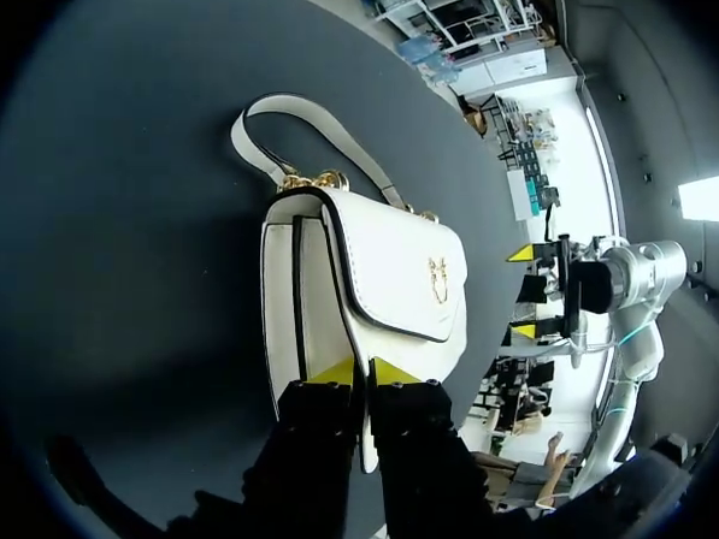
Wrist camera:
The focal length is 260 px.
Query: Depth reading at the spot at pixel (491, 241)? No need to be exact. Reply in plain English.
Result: 65 cm, roughly.
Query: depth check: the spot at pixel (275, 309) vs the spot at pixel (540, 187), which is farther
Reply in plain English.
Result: It's the spot at pixel (540, 187).
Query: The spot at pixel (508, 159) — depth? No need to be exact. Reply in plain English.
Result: Its depth is about 407 cm.
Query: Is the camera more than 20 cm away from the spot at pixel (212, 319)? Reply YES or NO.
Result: NO
